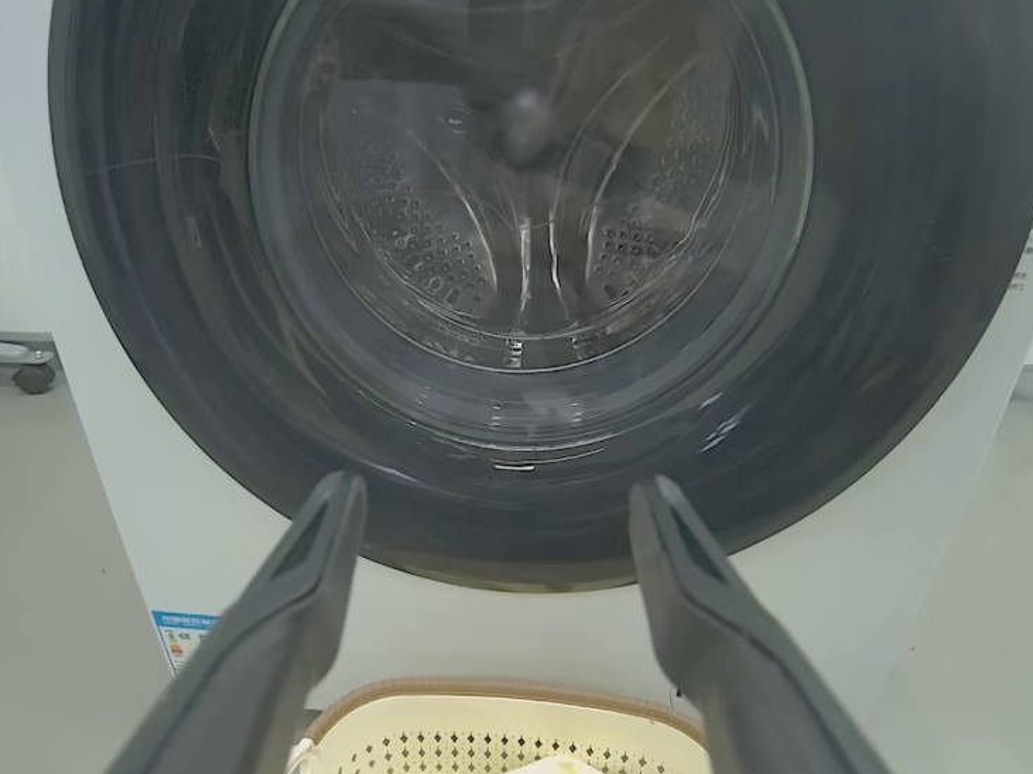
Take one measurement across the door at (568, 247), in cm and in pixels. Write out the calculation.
True size ≈ 46.0 cm
Endpoints: (77, 247), (1019, 247)
Size in the image = 1019 - 77 = 942 px
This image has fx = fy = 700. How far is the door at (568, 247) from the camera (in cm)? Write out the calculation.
Depth = focal length · true size / size in the image = 700 · 46.0 / 942 = 34.2 cm
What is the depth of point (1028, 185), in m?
0.30
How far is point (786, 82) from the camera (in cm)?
33.1
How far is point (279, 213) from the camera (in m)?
0.39
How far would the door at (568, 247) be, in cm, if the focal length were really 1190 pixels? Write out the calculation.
Depth = focal length · true size / size in the image = 1190 · 46.0 / 942 = 58.1 cm
